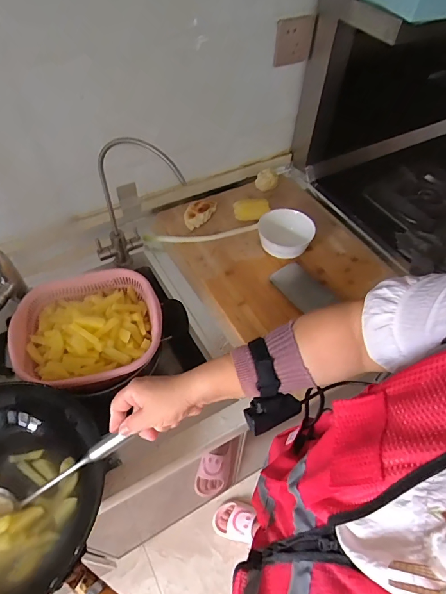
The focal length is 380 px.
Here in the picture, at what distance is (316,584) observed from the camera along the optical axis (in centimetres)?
31.8

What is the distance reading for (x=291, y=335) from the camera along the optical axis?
45.1cm

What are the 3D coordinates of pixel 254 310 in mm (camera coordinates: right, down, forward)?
(63, 27, 761)

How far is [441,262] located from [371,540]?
0.73m

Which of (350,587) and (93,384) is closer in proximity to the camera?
(350,587)

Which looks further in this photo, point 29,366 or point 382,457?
point 29,366

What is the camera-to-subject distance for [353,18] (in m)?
0.72

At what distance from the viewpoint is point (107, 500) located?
574mm

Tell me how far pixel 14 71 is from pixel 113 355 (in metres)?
0.52

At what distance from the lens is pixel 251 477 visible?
1.23 meters

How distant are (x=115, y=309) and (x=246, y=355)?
375 mm

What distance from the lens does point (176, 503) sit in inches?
46.95

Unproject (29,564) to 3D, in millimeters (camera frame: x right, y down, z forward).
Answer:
(-257, 356, 497)

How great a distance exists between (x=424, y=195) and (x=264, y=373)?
0.77 meters

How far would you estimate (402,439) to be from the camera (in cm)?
26.8

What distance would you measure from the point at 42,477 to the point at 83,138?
62.3 cm

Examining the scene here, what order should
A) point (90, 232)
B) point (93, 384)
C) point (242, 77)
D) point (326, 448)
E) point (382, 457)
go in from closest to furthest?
point (382, 457)
point (326, 448)
point (93, 384)
point (242, 77)
point (90, 232)

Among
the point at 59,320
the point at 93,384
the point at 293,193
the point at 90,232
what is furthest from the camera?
the point at 293,193

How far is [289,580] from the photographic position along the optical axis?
1.204 ft

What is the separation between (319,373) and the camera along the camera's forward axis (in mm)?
474

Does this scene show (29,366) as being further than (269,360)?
Yes

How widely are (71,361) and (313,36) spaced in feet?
2.67

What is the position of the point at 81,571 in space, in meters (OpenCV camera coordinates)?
(-0.167, 0.326, 0.442)
